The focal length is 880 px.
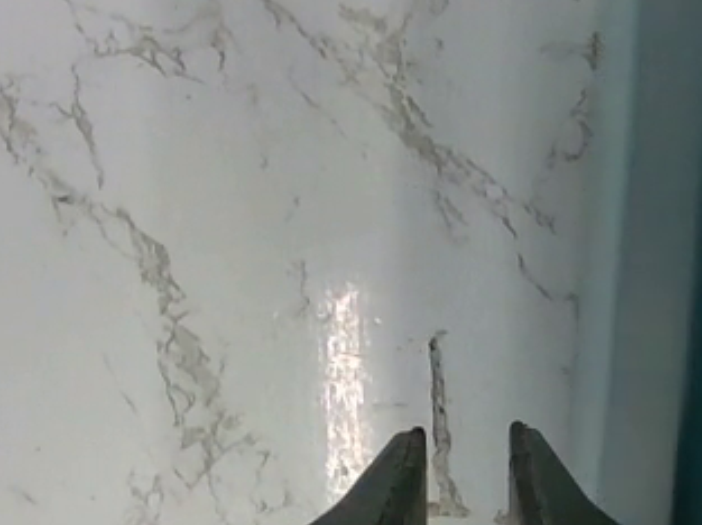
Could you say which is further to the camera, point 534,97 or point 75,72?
point 75,72

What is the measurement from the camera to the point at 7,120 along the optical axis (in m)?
0.299

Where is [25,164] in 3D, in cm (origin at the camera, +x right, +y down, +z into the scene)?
(-10.2, -3.0, 29.9)

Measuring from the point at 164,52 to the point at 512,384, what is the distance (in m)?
0.151

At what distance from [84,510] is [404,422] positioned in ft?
0.373

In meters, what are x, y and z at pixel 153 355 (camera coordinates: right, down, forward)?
(-0.063, 0.031, 0.297)

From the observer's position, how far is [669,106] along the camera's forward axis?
0.261 metres

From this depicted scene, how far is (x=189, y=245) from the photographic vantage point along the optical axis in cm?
29.3

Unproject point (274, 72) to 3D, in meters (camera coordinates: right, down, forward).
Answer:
(-0.023, -0.058, 0.284)

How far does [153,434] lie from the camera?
0.982 feet

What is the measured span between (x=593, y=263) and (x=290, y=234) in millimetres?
96

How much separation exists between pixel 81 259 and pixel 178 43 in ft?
0.247

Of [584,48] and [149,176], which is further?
[149,176]

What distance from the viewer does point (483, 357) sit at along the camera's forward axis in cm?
27.9

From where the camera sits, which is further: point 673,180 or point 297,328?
point 297,328

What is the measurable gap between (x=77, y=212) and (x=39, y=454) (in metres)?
0.082

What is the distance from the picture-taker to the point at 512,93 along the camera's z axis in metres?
0.272

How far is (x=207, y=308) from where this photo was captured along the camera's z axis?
0.961 ft

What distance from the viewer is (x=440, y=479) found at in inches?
11.20

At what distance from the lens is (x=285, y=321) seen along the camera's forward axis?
28.9cm

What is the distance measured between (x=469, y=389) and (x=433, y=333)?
0.022 meters
